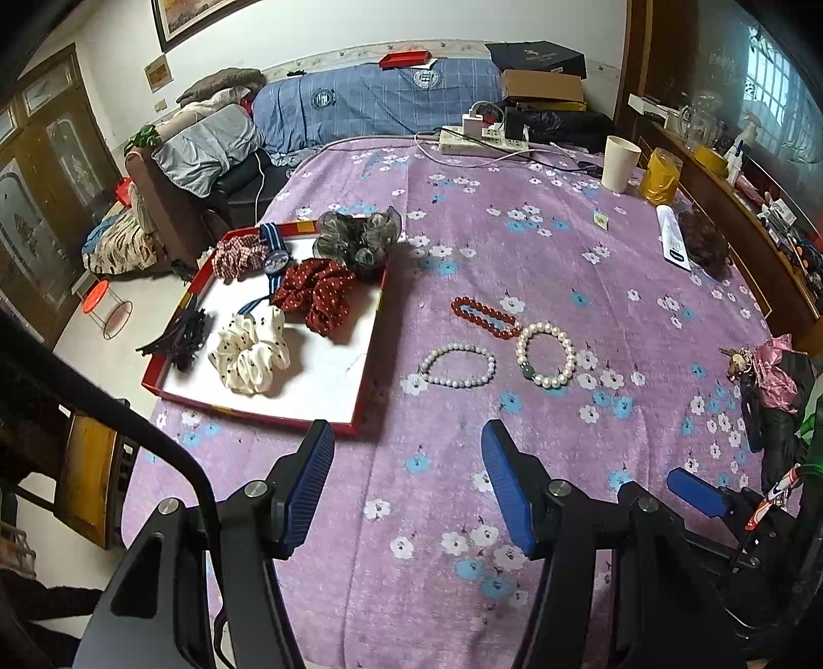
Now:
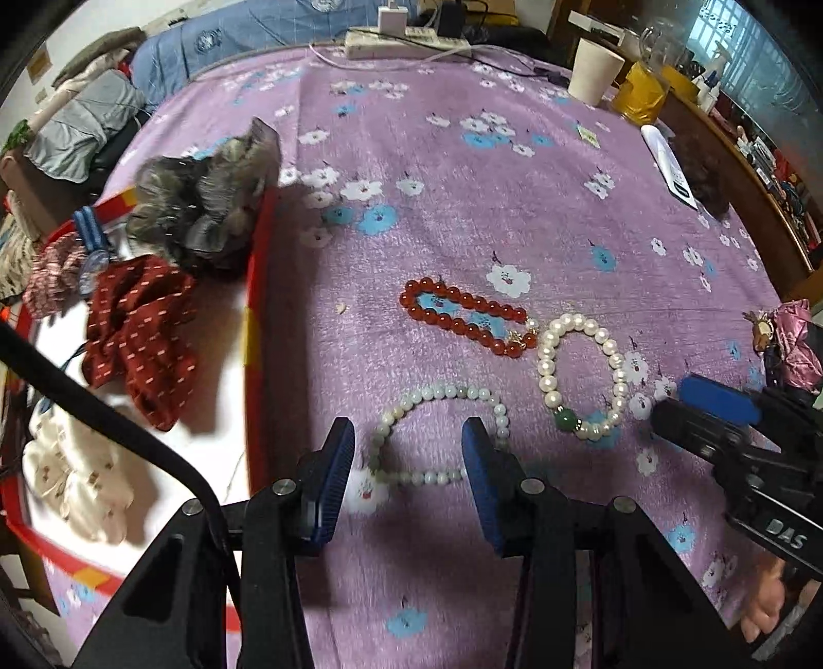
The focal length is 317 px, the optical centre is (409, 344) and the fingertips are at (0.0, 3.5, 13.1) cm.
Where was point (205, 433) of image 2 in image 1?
[342, 345]
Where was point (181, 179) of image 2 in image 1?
[348, 227]
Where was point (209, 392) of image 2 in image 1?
[349, 328]
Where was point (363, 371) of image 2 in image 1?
[427, 333]
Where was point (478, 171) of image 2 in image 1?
[510, 246]
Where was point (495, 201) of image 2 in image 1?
[515, 264]
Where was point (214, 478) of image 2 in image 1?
[340, 364]
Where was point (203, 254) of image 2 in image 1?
[362, 265]
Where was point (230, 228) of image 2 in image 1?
[376, 257]
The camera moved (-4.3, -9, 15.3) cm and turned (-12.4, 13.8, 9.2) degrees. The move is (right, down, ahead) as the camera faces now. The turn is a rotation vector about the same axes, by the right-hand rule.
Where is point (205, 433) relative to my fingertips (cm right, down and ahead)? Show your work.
Same point in image 1: (342, 345)
Lens distortion: too large to triangulate
Depth: about 12.6 cm
Right of the camera: about -9.9 cm
Down from the camera: about 4.3 cm
Offset = (right, down, depth) - fingertips = (-9.9, 4.3, 12.6) - (0.0, 3.5, 13.1) = (-9.9, 0.8, -0.5) cm
Between the fingers? no
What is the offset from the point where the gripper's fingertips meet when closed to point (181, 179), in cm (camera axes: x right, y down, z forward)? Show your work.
Same point in image 1: (348, 227)
Lens distortion: too large to triangulate
Depth: about 12.4 cm
Right of the camera: about -12.7 cm
Down from the camera: about -9.2 cm
Offset = (right, down, depth) - fingertips = (-12.7, -9.2, 12.4) - (0.0, 3.5, 13.1) = (-12.7, -12.7, -0.7) cm
Between the fingers? no
